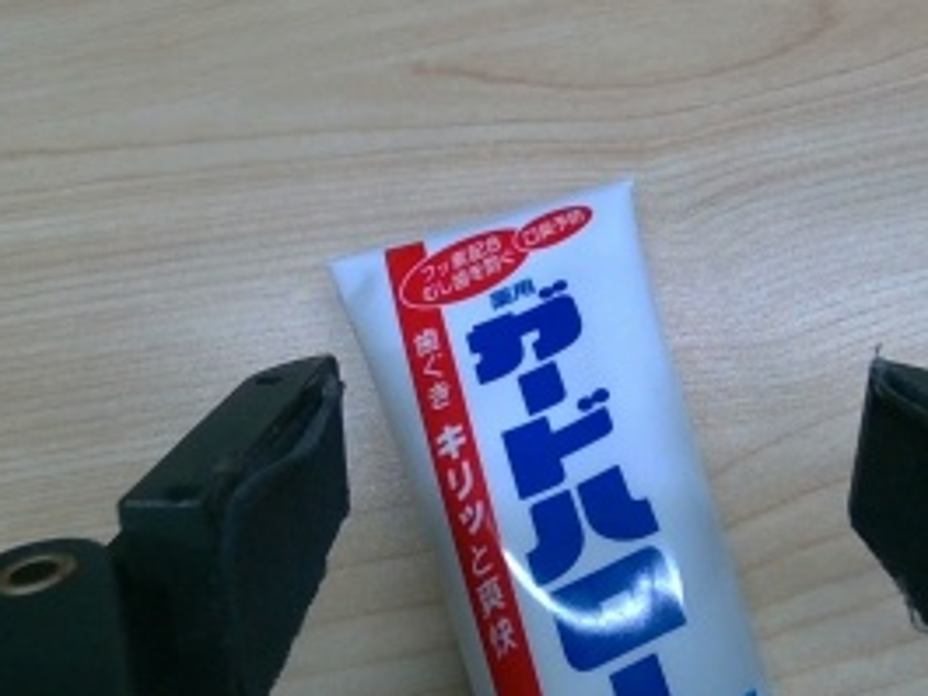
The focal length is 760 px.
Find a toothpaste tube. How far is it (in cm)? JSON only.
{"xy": [499, 309], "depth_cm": 13.3}
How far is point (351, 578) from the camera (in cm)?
13.9
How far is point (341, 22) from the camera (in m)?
0.178
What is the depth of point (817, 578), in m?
0.138
